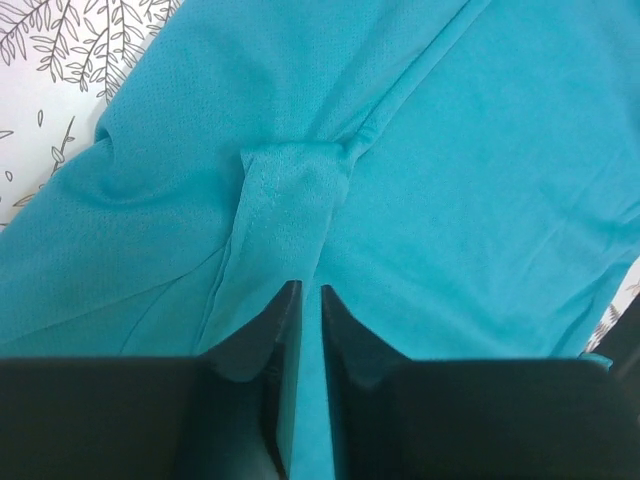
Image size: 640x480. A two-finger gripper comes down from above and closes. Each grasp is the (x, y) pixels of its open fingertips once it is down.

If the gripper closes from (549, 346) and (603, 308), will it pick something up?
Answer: No

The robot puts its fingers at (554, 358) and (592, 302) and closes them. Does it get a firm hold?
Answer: No

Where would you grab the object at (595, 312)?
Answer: [[571, 300], [599, 327]]

